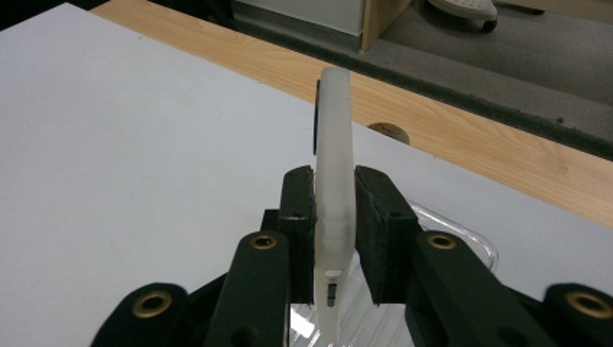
Operator: Tell me the distance from the viewpoint to pixel (513, 35). (Unit: inches) Leave out the unit.
Robot: 58.3
Operator: Which is closest to the camera between pixel (237, 129) and pixel (223, 239)?
Robot: pixel (223, 239)
Operator: how far away is pixel (402, 311) from the camera in this shot
(Unit: inches) Leave out the unit.
Robot: 7.8
Operator: Is pixel (609, 165) more in the foreground than pixel (599, 143)?
Robot: Yep.
Operator: Depth estimate for pixel (328, 52), please. (Unit: inches) Leave out the unit.
Robot: 58.0
